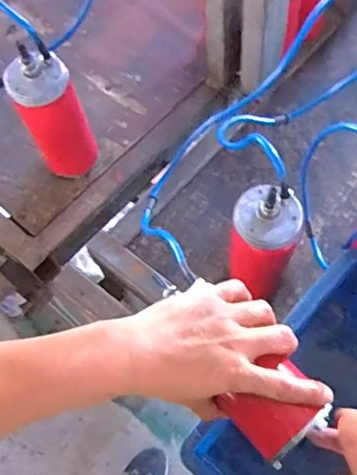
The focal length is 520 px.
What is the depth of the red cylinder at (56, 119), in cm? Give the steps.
Opposite edges: (17, 43), (84, 175)
Physical size ~ 19.8 cm
Apparent size = sqrt((84 - 17)**2 + (175 - 43)**2) = 148 px
Depth = focal length * physical size / apparent size = 520 * 19.8 / 148 = 69.6 cm
